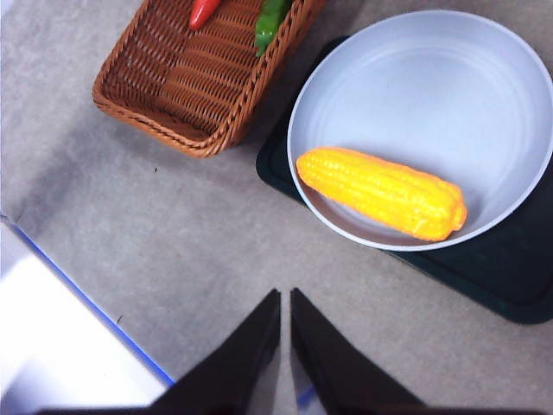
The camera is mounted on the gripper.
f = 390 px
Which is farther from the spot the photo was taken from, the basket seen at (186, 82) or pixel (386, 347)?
The basket seen at (186, 82).
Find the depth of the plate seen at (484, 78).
0.312 metres.
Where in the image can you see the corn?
(381, 192)
